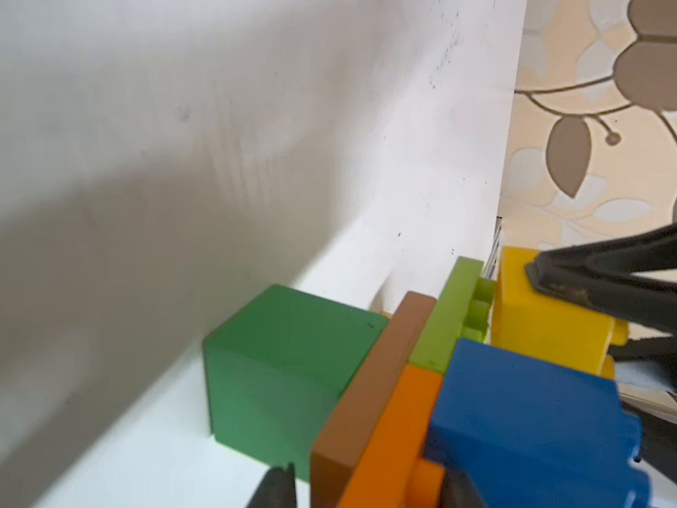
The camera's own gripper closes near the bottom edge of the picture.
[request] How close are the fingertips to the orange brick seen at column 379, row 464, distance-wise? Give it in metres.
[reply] Around 0.016 metres, I'd say.
